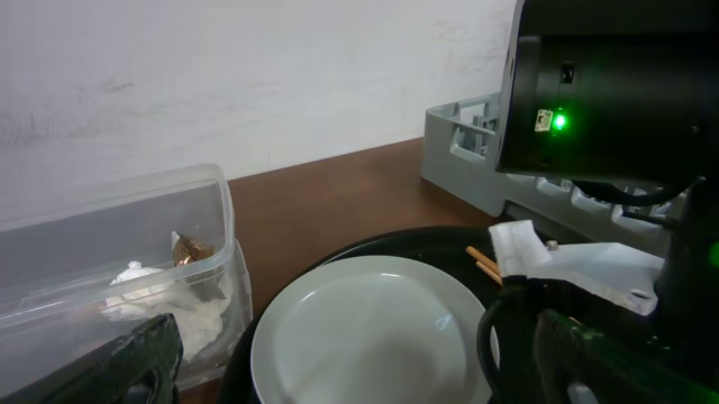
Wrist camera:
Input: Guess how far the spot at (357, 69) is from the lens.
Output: 619 mm.
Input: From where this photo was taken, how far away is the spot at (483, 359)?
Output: 253 mm.
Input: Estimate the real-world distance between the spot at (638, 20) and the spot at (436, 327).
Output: 257 mm.
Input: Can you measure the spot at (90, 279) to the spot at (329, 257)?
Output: 261 mm.
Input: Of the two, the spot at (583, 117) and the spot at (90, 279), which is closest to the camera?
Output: The spot at (583, 117).
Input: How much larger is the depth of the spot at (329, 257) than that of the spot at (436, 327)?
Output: 66 mm.
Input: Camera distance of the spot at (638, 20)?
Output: 104 mm.
